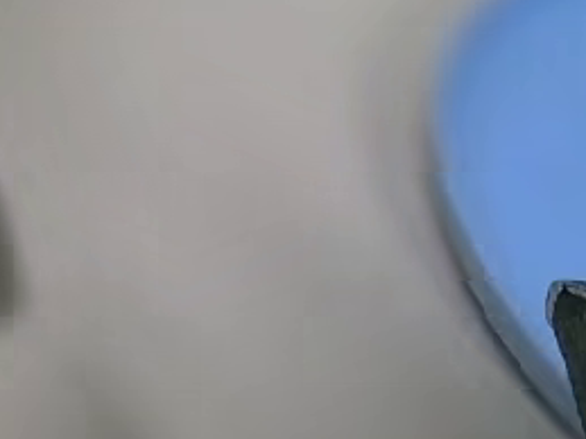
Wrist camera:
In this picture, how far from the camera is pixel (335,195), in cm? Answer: Approx. 22.4 cm
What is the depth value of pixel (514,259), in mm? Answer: Approx. 218 mm
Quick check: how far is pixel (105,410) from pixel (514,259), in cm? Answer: Approx. 10.4 cm
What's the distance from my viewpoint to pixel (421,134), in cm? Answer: Approx. 24.5 cm
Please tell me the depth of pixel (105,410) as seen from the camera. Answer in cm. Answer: Approx. 17.0 cm
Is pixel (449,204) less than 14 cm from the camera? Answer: No
